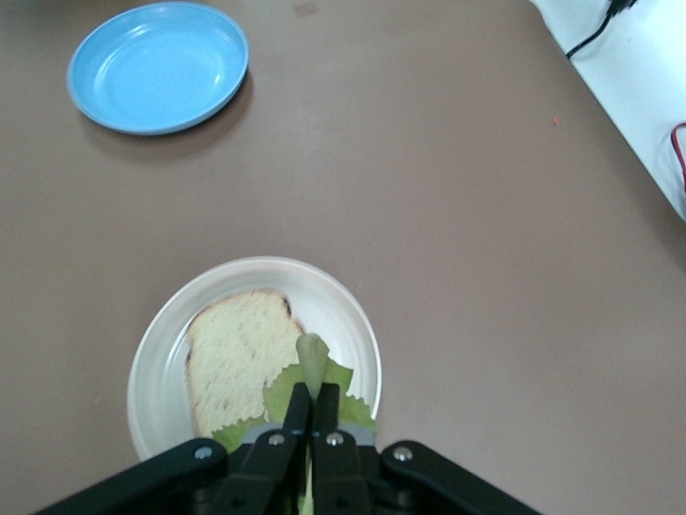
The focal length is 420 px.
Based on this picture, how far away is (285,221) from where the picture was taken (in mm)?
410

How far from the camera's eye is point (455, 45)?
512 mm

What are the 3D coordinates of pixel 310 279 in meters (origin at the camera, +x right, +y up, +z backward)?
(-0.031, -0.018, -0.366)

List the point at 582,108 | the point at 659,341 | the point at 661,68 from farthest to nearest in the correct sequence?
1. the point at 661,68
2. the point at 582,108
3. the point at 659,341

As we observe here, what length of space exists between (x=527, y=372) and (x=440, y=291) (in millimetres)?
101

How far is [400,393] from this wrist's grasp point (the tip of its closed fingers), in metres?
0.197

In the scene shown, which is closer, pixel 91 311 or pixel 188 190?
pixel 91 311

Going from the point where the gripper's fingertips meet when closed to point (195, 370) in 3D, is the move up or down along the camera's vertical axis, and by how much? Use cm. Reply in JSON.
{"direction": "down", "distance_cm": 2.9}

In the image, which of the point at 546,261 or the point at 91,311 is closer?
the point at 91,311

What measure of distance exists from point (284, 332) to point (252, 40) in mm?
377

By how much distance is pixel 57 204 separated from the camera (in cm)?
41.5

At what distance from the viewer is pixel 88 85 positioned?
1.522 feet

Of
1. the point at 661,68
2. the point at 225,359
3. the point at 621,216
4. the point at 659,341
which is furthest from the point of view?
the point at 661,68

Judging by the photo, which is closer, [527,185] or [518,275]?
[518,275]

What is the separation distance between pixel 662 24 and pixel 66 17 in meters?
0.768

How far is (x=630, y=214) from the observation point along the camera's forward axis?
41.7cm

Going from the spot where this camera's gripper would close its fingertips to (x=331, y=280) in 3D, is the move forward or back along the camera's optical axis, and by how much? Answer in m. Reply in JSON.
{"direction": "forward", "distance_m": 0.198}

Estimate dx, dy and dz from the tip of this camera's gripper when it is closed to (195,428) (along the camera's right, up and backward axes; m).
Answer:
(-0.105, -0.070, -0.153)

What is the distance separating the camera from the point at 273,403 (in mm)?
166

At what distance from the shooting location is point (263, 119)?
1.515ft

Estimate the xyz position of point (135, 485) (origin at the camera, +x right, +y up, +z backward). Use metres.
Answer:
(-0.050, -0.054, -0.098)

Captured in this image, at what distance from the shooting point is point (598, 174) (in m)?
0.436

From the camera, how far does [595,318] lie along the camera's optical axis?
1.223 feet

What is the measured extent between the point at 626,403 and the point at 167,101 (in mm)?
543

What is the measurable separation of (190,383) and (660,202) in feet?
1.590

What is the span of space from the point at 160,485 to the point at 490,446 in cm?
29.7

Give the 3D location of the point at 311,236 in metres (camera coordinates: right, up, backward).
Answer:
(-0.033, 0.022, -0.403)
